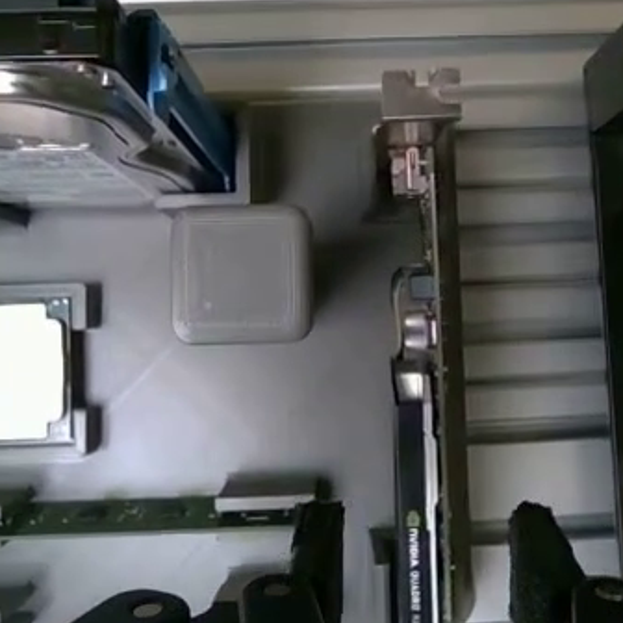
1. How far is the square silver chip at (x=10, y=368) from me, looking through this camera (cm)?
26.8 cm
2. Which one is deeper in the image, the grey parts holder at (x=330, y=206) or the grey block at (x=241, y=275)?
The grey parts holder
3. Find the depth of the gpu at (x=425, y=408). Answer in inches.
8.4 in
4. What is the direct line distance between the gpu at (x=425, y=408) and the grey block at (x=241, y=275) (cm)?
8.6 cm
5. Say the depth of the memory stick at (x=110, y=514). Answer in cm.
26.6 cm
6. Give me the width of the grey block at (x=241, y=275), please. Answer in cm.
2.9 cm
